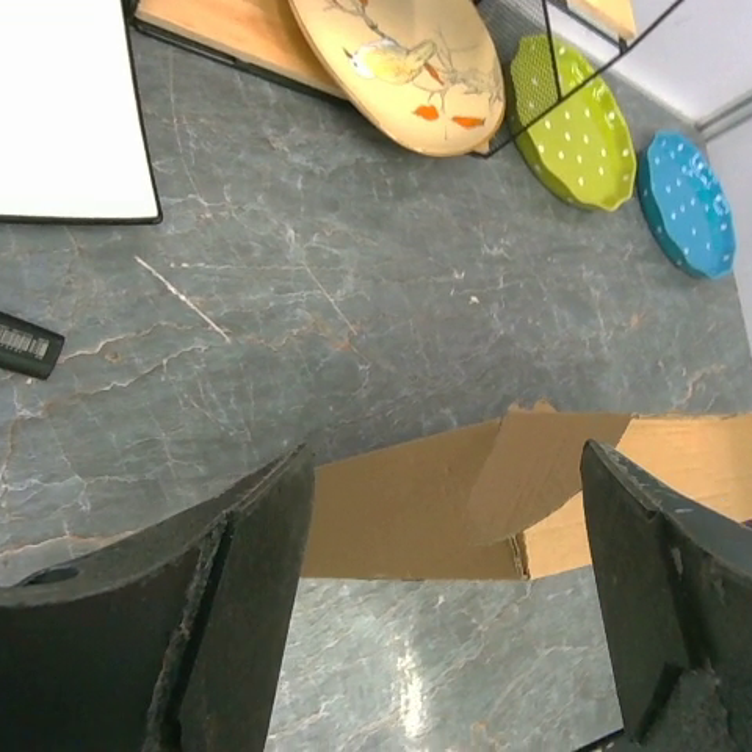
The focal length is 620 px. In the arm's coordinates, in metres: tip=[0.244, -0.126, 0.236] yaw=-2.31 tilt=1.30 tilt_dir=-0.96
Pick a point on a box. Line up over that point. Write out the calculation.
Box: at (473, 502)
Where the gripper would land: (178, 529)
Error right in the image ~ 0.051 m
Error up in the image ~ -0.001 m
Image right, in the arm's axes = (cos(yaw), sin(yaw)) = (cos(-2.31), sin(-2.31)) = (-0.674, -0.739)
Image up, in the arm's axes = (-sin(yaw), cos(yaw)) = (0.739, -0.674)
Move = error right * image right + error up * image up = 0.051 * (-0.674, -0.739) + (-0.001) * (0.739, -0.674) = (-0.035, -0.037) m
New position = tip + move = (0.244, -0.126) + (-0.035, -0.037) = (0.209, -0.163) m
Distance to move = sqrt((-0.035)**2 + (-0.037)**2) = 0.051 m
Lined up to begin with (within 0.02 m)? 0.051 >= 0.02, so no
